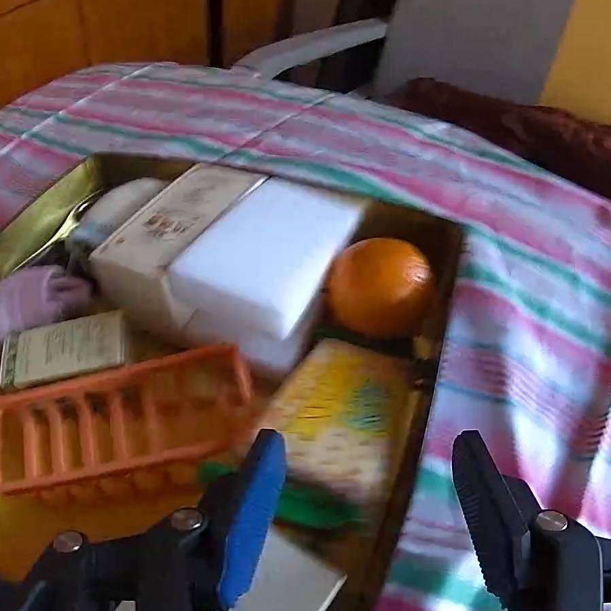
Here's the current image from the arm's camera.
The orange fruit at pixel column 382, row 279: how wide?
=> 4.8 cm
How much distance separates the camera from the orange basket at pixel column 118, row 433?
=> 16.7 cm
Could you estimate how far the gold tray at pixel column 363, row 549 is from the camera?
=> 15.3 cm
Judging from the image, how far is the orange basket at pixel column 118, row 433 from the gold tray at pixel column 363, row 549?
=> 12.2 cm
